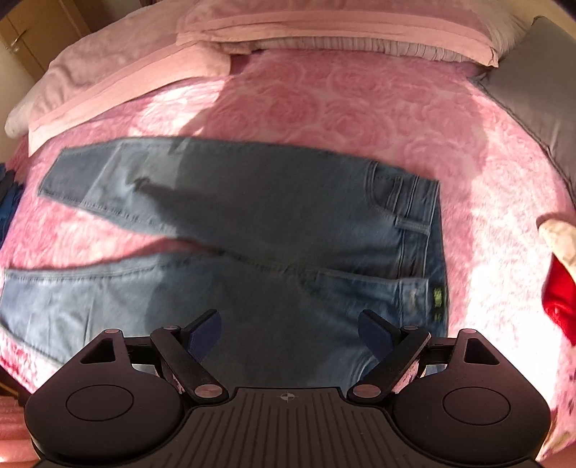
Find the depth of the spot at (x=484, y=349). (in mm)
Roughly 68 millimetres from the viewpoint.
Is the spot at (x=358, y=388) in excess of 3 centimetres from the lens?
Yes.
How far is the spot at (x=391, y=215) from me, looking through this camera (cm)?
It's about 35.0 centimetres away.
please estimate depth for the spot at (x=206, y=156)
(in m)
Looks like 0.441 metres.
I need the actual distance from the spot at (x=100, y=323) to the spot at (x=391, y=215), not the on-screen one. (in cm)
I'd say 47.2 centimetres.
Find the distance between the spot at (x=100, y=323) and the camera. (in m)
Close to 0.339 metres.
